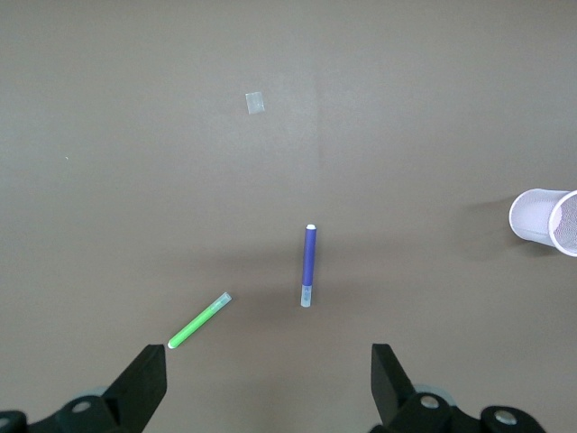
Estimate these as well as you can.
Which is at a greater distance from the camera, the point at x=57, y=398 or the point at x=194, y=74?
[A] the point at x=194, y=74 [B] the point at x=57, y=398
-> B
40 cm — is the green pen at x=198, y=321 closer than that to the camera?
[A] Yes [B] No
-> B
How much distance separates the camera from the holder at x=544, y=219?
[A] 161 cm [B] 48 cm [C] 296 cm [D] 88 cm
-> B
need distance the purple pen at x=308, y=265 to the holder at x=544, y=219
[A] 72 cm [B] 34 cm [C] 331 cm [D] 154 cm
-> B
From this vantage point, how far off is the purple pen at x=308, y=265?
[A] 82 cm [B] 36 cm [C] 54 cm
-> C
